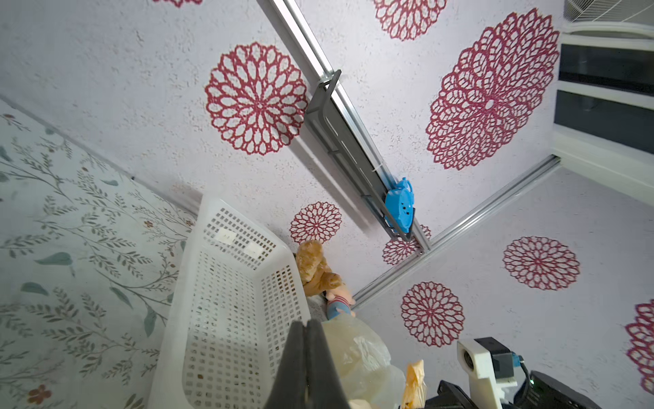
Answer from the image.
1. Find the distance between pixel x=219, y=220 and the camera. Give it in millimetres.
Approx. 458 mm
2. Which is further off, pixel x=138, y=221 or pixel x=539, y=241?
Pixel x=539, y=241
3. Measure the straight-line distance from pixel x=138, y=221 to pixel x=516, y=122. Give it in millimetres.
Approx. 989 mm
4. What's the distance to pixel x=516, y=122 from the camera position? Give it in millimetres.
Approx. 682 mm
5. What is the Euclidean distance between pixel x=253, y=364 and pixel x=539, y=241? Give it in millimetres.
Approx. 958 mm
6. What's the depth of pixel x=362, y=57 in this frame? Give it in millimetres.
Approx. 456 mm
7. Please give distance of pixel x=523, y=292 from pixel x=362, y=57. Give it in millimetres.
Approx. 831 mm
